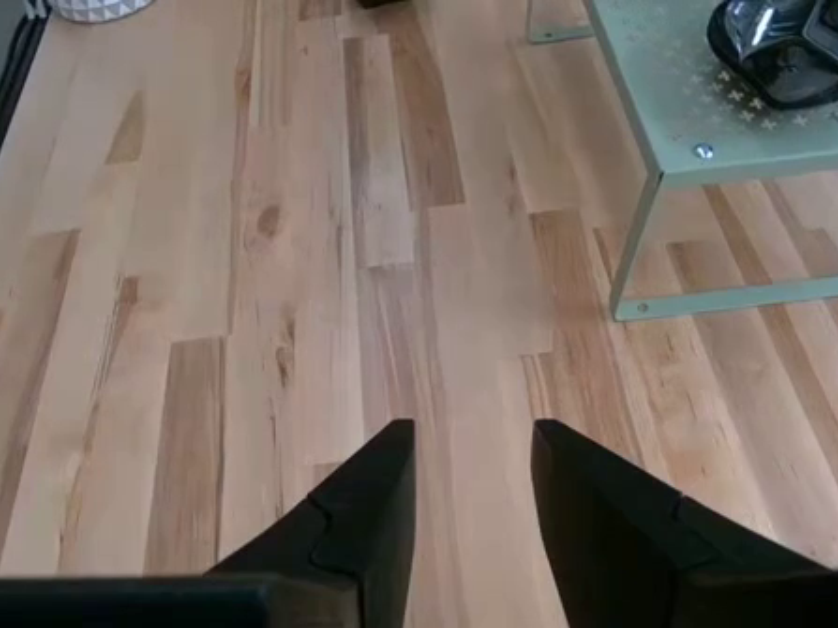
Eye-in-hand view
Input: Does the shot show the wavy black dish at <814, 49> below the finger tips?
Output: No.
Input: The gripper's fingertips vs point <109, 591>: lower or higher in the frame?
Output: Higher.
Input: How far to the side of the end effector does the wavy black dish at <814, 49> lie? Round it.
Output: Right 17 centimeters.
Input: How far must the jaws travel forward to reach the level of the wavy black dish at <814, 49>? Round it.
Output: 22 centimeters.
